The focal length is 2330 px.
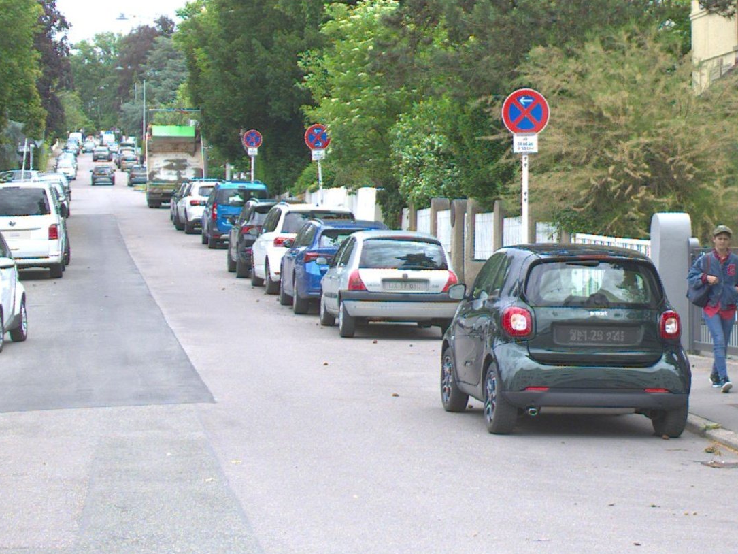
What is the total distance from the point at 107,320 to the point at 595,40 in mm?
8915

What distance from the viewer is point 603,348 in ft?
61.2

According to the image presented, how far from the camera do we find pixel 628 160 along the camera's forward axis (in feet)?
113

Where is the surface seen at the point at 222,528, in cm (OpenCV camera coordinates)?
(-80, 137, 1286)

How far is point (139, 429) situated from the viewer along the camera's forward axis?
19.2 m

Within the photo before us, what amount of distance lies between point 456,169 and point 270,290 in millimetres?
7401

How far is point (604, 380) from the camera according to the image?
18.6m

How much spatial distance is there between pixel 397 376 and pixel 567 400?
21.9 ft

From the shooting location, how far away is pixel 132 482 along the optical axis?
50.7ft

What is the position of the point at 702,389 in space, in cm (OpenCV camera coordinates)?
(331, 111, 2304)

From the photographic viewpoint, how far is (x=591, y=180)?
33995mm

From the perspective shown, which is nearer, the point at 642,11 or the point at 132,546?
the point at 132,546

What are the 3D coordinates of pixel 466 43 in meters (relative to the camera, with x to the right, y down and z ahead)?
(1.82, -4.33, 43.34)

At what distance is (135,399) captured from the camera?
22.1 m

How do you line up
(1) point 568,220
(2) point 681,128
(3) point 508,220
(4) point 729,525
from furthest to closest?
(3) point 508,220 > (1) point 568,220 > (2) point 681,128 > (4) point 729,525

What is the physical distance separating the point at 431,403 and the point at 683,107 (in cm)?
1365

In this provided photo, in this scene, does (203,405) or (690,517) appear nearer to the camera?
(690,517)

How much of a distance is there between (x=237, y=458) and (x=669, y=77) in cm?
1984

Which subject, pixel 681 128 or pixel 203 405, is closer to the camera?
pixel 203 405

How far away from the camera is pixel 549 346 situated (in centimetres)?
1872

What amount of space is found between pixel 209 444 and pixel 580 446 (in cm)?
296

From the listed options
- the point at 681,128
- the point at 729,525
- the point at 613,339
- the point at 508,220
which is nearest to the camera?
the point at 729,525

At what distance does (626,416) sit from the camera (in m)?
18.6
